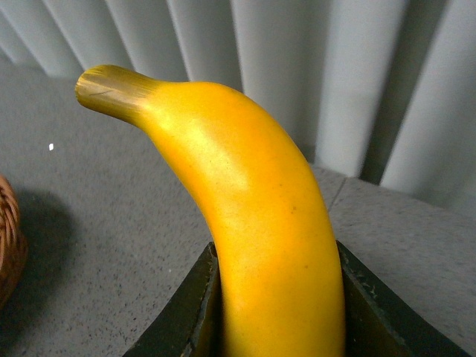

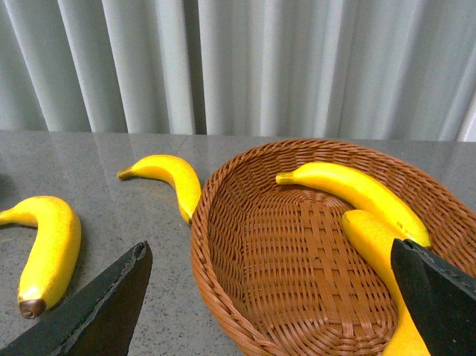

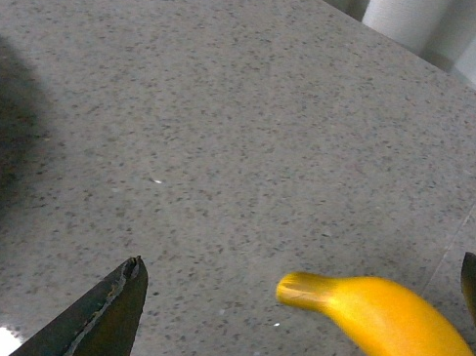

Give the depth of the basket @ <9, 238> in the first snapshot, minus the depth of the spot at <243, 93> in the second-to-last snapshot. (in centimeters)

-34.9 centimeters.

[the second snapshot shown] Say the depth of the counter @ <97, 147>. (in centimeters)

Around 56.9 centimeters.

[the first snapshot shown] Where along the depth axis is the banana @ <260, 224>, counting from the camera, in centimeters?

Around 7.6 centimeters.

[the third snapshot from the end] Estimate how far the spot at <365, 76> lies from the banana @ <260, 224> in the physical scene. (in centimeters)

Around 23.0 centimeters.

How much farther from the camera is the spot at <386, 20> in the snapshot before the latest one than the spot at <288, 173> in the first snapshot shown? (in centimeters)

43.9 centimeters.

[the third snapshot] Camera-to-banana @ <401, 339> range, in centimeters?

Around 16.3 centimeters.

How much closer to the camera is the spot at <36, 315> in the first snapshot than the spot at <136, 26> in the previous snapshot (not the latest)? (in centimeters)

26.7 centimeters.

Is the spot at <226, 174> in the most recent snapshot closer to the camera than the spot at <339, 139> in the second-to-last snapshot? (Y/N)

Y.

